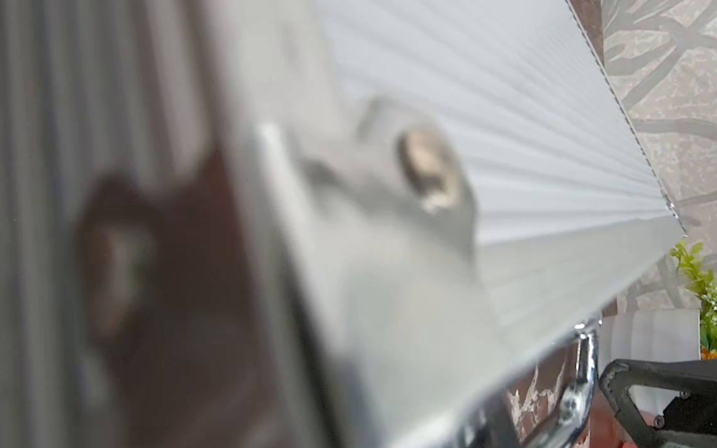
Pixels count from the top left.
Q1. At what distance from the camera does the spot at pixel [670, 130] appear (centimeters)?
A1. 59.6cm

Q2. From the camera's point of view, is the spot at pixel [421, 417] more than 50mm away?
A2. yes

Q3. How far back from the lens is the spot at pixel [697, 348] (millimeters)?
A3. 422mm

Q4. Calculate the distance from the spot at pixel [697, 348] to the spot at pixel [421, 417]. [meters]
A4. 0.501m

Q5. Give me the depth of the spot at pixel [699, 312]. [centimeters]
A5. 44.9cm

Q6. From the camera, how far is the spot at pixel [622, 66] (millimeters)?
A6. 645mm

